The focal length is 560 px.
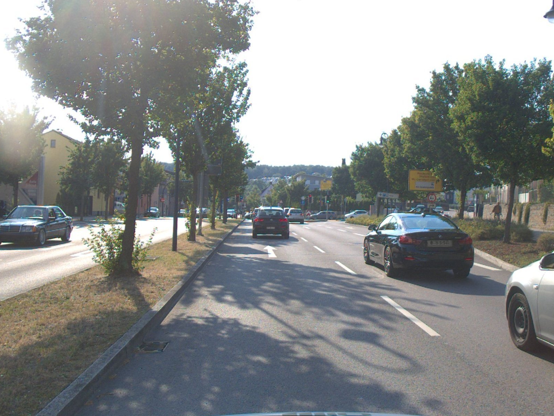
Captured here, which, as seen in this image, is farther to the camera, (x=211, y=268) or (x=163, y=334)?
(x=211, y=268)

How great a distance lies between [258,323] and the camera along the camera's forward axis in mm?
7337

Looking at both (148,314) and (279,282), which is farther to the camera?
(279,282)

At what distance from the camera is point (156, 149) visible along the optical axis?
39.6 feet

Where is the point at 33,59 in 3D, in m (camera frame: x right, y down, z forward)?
(-3.82, -2.21, 8.88)

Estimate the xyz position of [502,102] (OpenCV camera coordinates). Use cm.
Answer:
(817, -365, 1990)

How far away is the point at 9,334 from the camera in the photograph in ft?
19.7

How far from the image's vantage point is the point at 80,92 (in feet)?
27.6

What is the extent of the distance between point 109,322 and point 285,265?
846cm

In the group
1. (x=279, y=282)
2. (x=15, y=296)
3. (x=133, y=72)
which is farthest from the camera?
(x=279, y=282)

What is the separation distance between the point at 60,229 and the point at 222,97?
26.2 feet

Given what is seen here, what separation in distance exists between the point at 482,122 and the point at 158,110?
44.5ft

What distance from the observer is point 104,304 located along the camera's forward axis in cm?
786

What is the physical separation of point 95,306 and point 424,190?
1299 inches

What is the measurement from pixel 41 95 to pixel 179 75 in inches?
80.0

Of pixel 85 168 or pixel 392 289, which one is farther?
pixel 85 168

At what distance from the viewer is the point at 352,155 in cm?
5284

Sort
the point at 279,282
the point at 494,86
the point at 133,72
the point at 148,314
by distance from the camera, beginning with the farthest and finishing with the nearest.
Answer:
the point at 494,86 > the point at 279,282 > the point at 133,72 > the point at 148,314

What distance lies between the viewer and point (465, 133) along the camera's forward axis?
2101 cm

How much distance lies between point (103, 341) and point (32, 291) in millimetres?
3876

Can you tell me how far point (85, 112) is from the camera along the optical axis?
373 inches

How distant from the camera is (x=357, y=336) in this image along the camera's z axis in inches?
259

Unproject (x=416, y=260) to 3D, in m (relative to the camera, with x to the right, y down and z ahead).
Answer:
(2.84, 1.01, 11.28)
